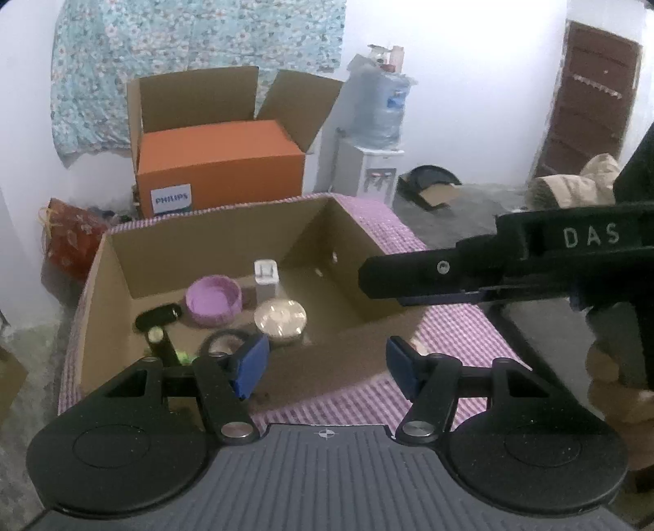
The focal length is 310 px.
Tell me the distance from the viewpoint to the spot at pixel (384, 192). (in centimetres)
Depth: 160 cm.

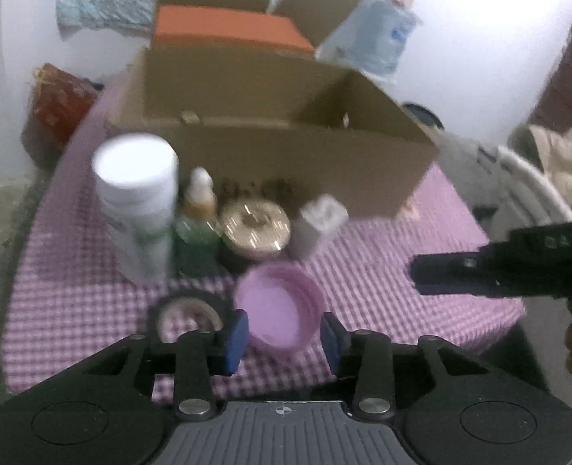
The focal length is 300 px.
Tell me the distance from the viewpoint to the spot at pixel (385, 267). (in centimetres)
Depth: 32 cm.

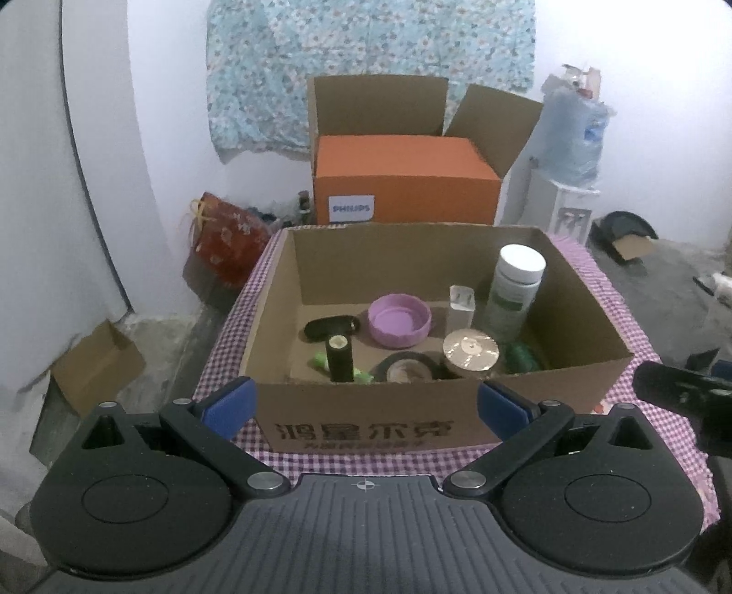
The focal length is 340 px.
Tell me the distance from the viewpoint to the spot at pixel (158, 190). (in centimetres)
Depth: 87 cm.

